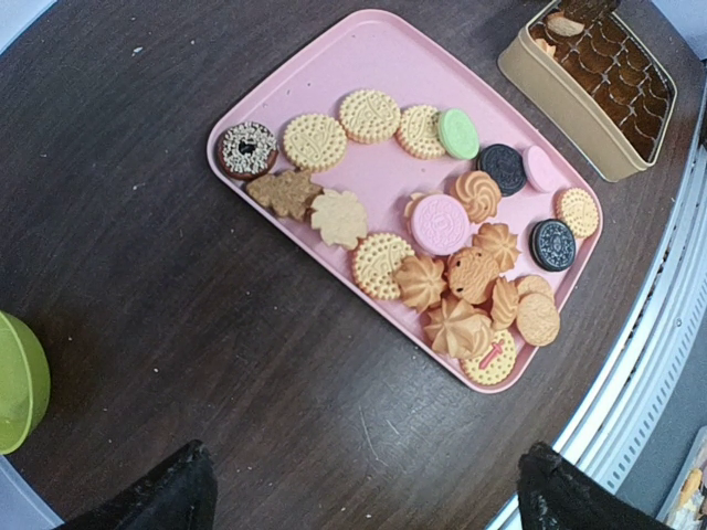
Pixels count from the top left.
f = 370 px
* **the surface at (75, 371) distance from viewpoint:** 22.6 cm
* **the surface at (531, 495) depth estimate:** 8.3 cm
* **d(the surface at (509, 488), the surface at (413, 426)):** 11.8 cm
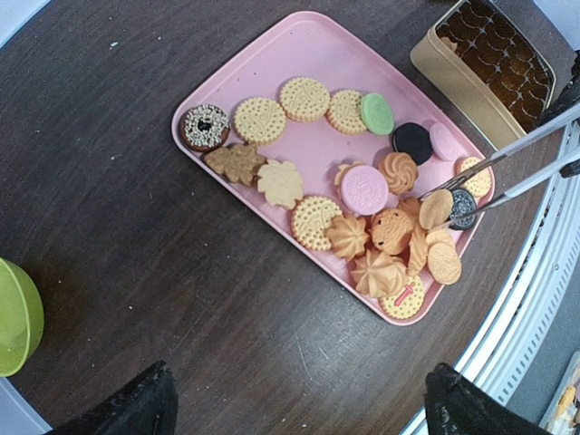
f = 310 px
* **the surface at (58, 340) distance from viewpoint:** 22.2 cm
* **the surface at (81, 352) depth estimate:** 22.6 cm
* **d(the surface at (58, 340), the surface at (329, 58)):** 40.3 cm
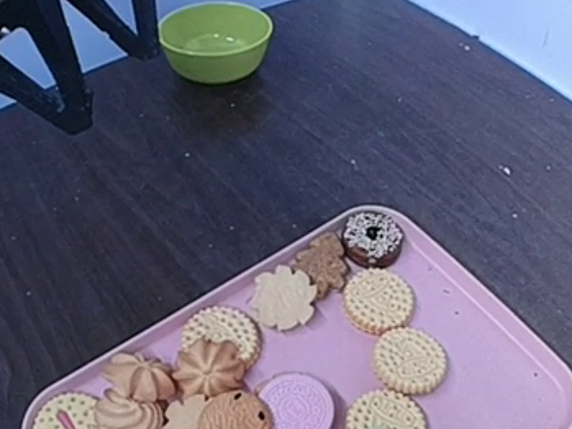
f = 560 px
* **the surface at (112, 331) distance from viewpoint:** 34.8 cm
* **the surface at (59, 395) depth estimate:** 30.4 cm
* **d(the surface at (59, 395), the surface at (258, 179)):** 23.1 cm
